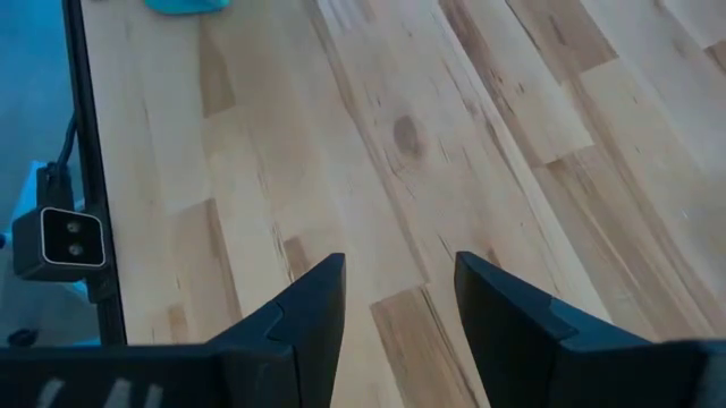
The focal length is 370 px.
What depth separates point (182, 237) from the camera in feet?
0.93

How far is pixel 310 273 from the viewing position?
0.09 meters

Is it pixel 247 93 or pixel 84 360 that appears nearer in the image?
pixel 84 360

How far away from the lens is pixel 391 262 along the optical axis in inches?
9.63

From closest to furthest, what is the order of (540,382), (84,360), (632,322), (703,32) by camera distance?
1. (84,360)
2. (540,382)
3. (632,322)
4. (703,32)

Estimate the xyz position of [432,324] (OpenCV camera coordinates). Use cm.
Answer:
(4.1, 7.5, 22.9)

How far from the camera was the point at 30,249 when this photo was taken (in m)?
0.24

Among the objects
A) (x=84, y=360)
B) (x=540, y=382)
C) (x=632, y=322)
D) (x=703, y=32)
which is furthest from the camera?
(x=703, y=32)

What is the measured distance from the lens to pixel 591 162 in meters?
0.24

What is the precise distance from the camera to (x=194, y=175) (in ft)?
0.97

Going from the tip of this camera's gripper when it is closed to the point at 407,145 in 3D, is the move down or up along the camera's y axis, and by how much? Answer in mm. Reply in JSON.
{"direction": "up", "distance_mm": 62}

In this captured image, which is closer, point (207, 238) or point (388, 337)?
point (388, 337)

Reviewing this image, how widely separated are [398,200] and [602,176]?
13.1 cm

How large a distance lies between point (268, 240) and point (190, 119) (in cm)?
13.4

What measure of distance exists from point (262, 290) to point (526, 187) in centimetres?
19.3

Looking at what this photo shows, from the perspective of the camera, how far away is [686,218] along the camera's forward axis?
0.22 meters

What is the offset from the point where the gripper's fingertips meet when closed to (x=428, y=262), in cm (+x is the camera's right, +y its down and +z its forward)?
(3.0, 1.9, 13.1)

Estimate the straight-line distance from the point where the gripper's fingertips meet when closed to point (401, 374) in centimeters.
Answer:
14.5

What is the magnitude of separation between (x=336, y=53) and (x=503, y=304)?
0.27 metres

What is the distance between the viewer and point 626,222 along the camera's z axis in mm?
222

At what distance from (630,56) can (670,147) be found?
70mm

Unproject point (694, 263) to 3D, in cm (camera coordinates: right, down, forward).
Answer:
(18.9, 3.3, 20.9)

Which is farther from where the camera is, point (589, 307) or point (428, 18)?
point (428, 18)

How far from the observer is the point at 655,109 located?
236 mm

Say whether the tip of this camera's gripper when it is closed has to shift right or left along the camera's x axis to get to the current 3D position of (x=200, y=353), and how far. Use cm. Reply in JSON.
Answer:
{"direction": "left", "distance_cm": 2.6}

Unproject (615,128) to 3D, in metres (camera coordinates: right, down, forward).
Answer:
(0.163, -0.050, 0.238)

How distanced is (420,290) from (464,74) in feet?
0.53
